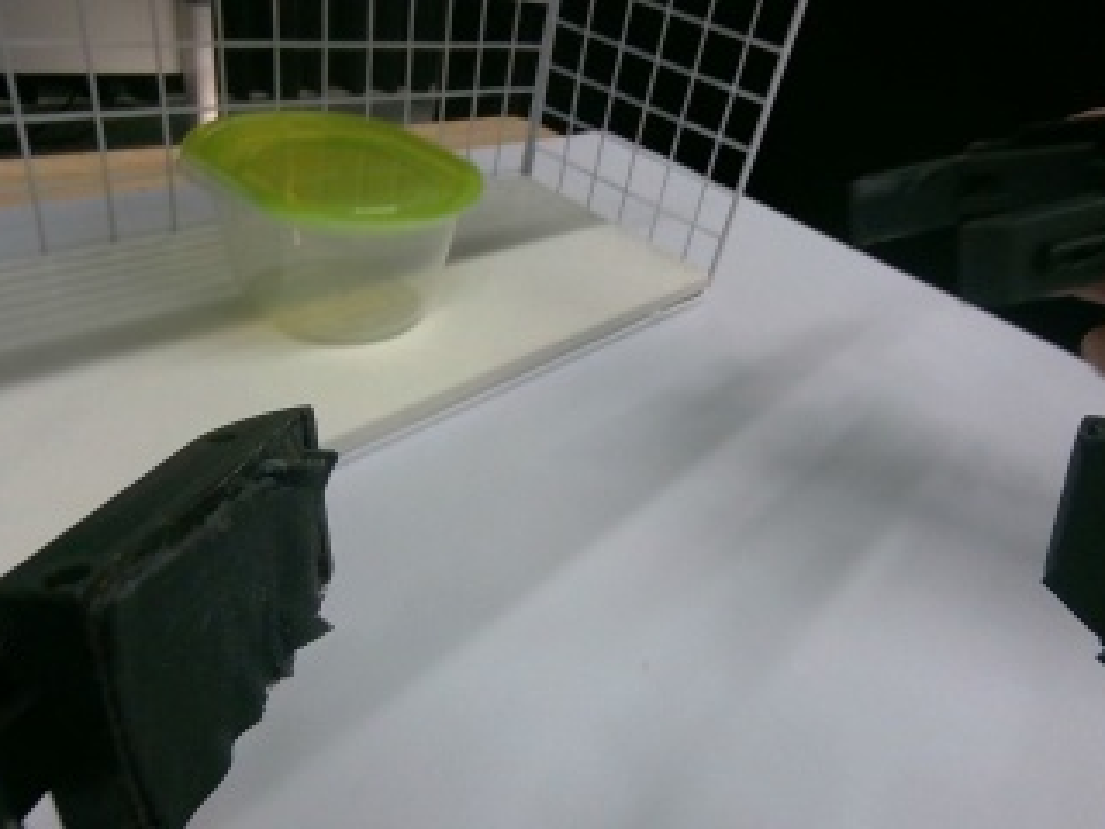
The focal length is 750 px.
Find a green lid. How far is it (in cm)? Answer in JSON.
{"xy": [333, 164], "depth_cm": 30.2}
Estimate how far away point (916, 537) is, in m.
0.313
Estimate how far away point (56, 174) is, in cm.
38.5
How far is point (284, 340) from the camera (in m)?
0.290
